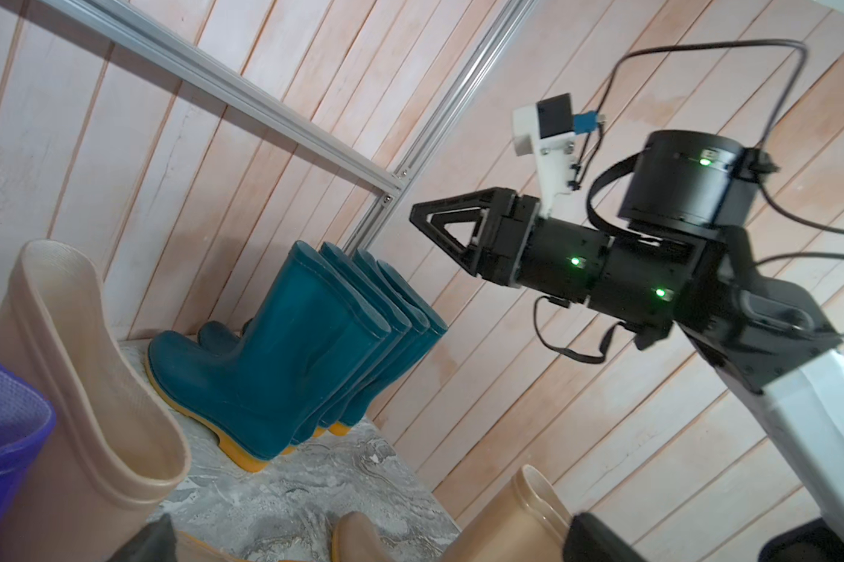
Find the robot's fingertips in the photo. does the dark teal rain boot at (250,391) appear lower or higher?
Higher.
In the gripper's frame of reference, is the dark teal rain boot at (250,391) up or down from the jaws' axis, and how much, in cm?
23.5 cm down.
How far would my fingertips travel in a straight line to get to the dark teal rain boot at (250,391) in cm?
44.5 cm.
